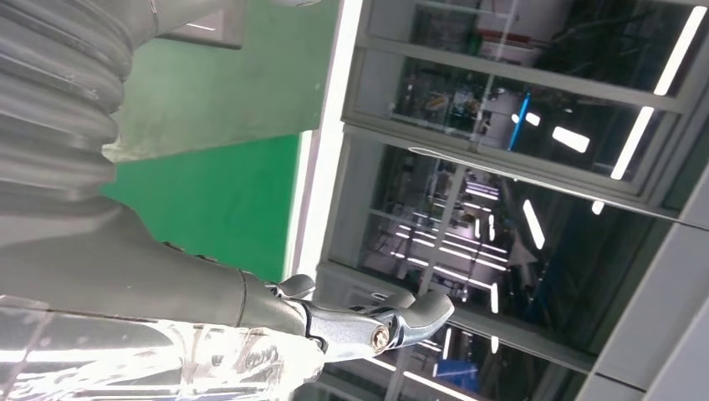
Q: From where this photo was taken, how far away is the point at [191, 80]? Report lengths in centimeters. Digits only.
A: 52.3
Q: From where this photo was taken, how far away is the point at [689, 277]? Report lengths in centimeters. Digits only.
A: 239.1
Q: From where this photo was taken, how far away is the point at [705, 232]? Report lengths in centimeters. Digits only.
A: 233.5
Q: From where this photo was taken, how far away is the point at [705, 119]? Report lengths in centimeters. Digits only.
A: 236.6
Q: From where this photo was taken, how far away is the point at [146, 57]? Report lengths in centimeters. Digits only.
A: 44.5
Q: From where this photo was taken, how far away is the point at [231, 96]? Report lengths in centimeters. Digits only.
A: 61.4
